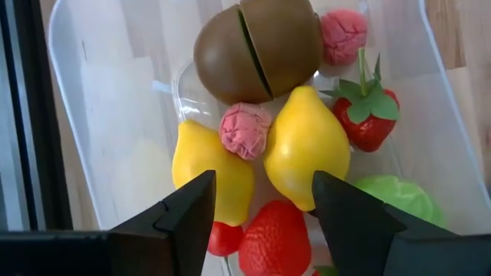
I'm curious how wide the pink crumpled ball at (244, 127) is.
The true width of the pink crumpled ball at (244, 127) is 22 mm.
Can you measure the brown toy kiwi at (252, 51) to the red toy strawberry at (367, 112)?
The distance of the brown toy kiwi at (252, 51) from the red toy strawberry at (367, 112) is about 60 mm.
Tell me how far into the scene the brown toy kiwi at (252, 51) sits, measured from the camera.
In camera coordinates, the brown toy kiwi at (252, 51) has a depth of 111 mm.
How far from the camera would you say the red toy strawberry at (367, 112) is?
The distance between the lens and the red toy strawberry at (367, 112) is 116 mm.
